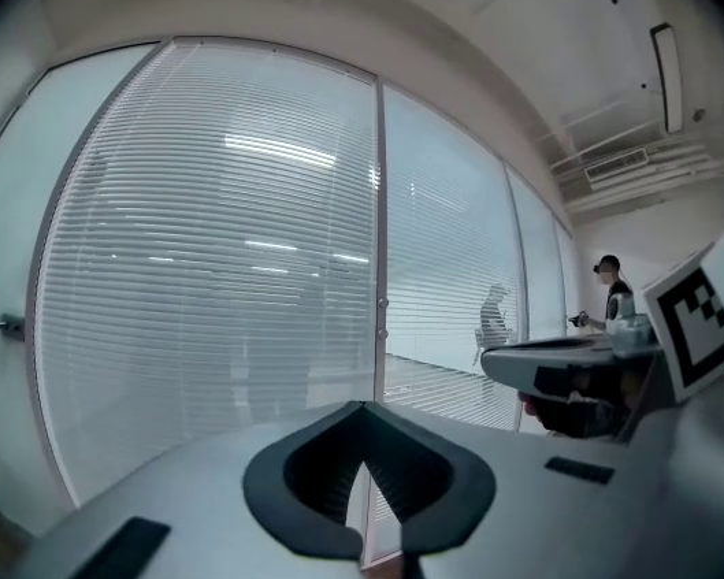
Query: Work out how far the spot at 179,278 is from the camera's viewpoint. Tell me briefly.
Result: The spot at 179,278 is at a depth of 39.5 cm.
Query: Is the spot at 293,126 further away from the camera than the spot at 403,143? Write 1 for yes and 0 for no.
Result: 0
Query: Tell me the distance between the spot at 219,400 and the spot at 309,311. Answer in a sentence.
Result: As the crow flies, the spot at 219,400 to the spot at 309,311 is 31.8 cm.
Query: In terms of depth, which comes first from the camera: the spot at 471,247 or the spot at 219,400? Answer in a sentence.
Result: Checking the spot at 471,247 against the spot at 219,400, the one with less depth is the spot at 219,400.
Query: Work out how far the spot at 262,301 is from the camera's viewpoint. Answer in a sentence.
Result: From where the picture was taken, the spot at 262,301 is about 47.7 cm away.
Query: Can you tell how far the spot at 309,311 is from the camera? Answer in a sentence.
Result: The camera is separated from the spot at 309,311 by 52.6 cm.
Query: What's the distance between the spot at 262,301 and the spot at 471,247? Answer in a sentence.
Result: Measured point to point, the spot at 262,301 and the spot at 471,247 are 85.2 cm apart.
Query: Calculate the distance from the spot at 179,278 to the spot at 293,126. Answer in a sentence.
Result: Going straight from the spot at 179,278 to the spot at 293,126 covers 57.2 cm.
